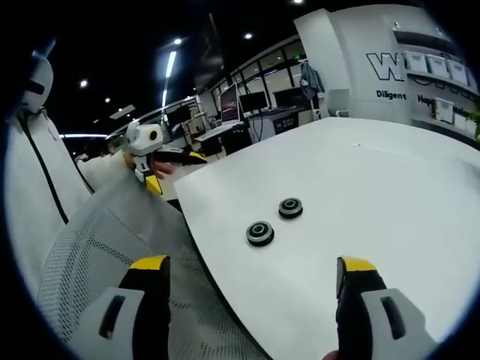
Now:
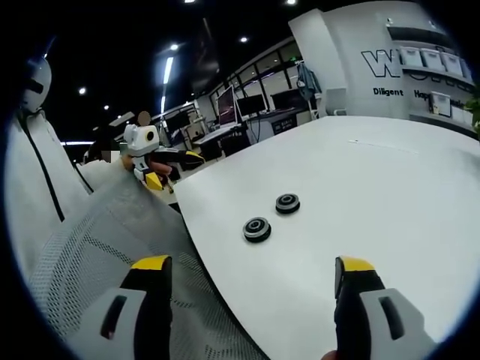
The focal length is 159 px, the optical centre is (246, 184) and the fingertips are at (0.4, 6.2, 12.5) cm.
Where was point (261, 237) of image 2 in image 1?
[264, 242]
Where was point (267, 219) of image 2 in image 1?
[270, 223]
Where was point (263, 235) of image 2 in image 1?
[266, 240]
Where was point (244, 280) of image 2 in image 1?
[247, 283]
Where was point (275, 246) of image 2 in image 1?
[278, 250]
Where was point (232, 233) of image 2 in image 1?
[236, 236]
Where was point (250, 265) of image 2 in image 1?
[254, 268]
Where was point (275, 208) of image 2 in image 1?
[278, 212]
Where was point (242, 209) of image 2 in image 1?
[245, 211]
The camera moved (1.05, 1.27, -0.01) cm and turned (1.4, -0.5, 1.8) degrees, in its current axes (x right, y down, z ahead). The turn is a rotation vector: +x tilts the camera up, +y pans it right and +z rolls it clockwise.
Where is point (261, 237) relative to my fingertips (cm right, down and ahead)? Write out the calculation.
Match in image 1: (264, 242)
Lens distortion: small
Without the rotation = (264, 242) rotated by (-1.4, 0.5, -1.8) degrees = (267, 246)
Disparity in y = 246 - 237 = 9 px, too small to triangulate
Depth ≈ 22.8 cm
Right of the camera ≈ 2.2 cm
Down from the camera ≈ 8.0 cm
From the fingertips = (right, down, depth) - fingertips = (2.2, 8.0, 22.8) - (0.4, 6.2, 12.5) = (1.8, 1.8, 10.3) cm
Between the fingers? no
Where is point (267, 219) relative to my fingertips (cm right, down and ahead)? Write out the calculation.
Match in image 1: (270, 223)
Lens distortion: small
Without the rotation = (270, 223) rotated by (-1.4, 0.5, -1.8) degrees = (273, 226)
Disparity in y = 226 - 219 = 7 px, too small to triangulate
Depth ≈ 27.6 cm
Right of the camera = (x - centre x) × depth / focal length = (267 - 246) × 27.6 / 159 = 3.6 cm
Down from the camera = (y - centre y) × depth / focal length = (219 - 184) × 27.6 / 159 = 6.1 cm
From the fingertips = (right, down, depth) - fingertips = (3.6, 6.1, 27.6) - (0.4, 6.2, 12.5) = (3.2, -0.1, 15.1) cm
Between the fingers? no
